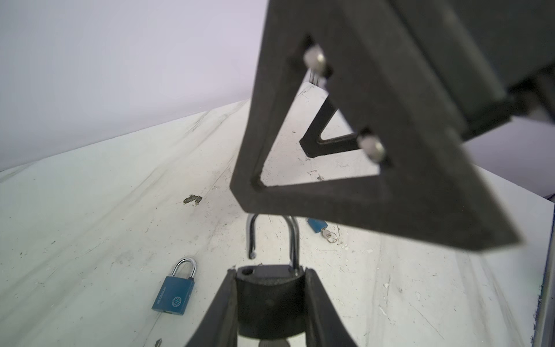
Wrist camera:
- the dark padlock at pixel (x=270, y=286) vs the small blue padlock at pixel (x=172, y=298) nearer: dark padlock
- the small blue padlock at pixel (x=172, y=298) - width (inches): 1.5
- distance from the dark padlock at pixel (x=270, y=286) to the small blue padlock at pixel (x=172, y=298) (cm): 21.6
